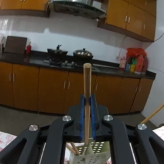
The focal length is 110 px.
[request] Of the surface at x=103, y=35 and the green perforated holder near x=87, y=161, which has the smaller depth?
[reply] Going with the green perforated holder near x=87, y=161.
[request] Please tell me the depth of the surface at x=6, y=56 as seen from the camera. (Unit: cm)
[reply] Looks like 132.8 cm.
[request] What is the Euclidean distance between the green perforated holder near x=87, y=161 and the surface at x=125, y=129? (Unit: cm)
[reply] Just about 30.6 cm.
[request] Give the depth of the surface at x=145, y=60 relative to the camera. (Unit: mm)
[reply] Depth: 1816 mm.
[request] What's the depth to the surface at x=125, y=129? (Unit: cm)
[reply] Looks like 6.7 cm.
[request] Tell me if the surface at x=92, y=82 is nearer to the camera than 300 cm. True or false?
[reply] True.
